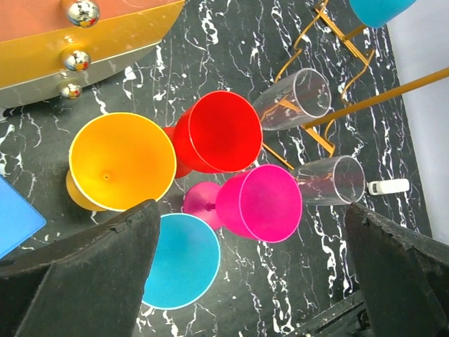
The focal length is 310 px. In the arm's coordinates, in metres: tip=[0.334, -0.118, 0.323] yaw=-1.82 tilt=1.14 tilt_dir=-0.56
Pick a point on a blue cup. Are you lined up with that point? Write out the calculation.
Blue cup: pixel (185, 268)
Where the gripper would land, going straight down: (120, 213)
Gap right in the image: about 0.042 m
Gap up in the image: about -0.055 m
Image right, in the arm's axes = (cos(yaw), sin(yaw)) = (cos(-1.82), sin(-1.82)) = (-0.247, -0.969)
Image up, in the arm's axes = (-sin(yaw), cos(yaw)) = (0.969, -0.247)
Move = gap right * image right + gap up * image up = 0.042 * (-0.247, -0.969) + (-0.055) * (0.969, -0.247) = (-0.064, -0.027) m
Goal = tip + move = (0.334, -0.118) + (-0.064, -0.027) = (0.270, -0.145) m
Length of the move = sqrt((-0.064)^2 + (-0.027)^2) = 0.069 m
Lined up (within 0.02 m)? 0.069 >= 0.02, so no
